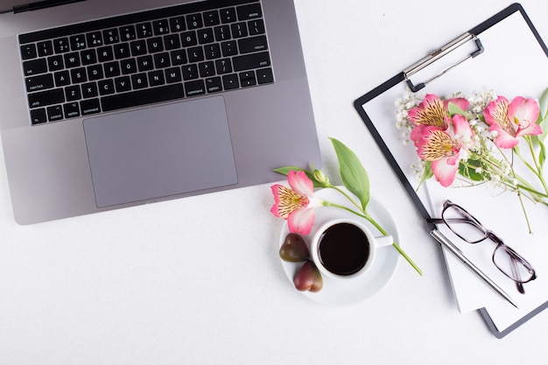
Looking at the picture, what's the actual width of the white saucer at (361,283) (cm)? -> about 13.8 cm
Grasp planning: width of the white coffee cup at (345,248) (cm)? -> about 9.3 cm
how long the spacebar key at (142,97) in real life
(Unit: cm) -> about 9.2 cm
What's the real length of the shift key at (251,61), longest dimension (cm)? -> about 4.3 cm
How far does the spacebar key at (142,97) lie from the point of view of this shot (cm)? -> about 74.7 cm
How far do you reckon the black clipboard clip at (439,56) is from the eyeglasses at (482,234) (cm)? -> about 21.4 cm
